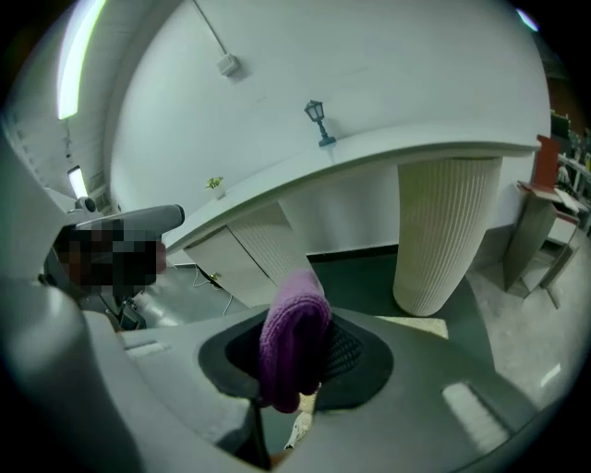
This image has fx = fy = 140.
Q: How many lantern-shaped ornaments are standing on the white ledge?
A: There is one lantern-shaped ornament on the ledge.
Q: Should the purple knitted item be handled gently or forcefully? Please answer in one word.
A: Gently.
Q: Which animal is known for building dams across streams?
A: The beaver is known for building dams across streams.
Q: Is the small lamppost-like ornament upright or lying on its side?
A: It is upright.
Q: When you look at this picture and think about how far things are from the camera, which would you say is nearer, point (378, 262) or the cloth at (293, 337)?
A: cloth at (293, 337)
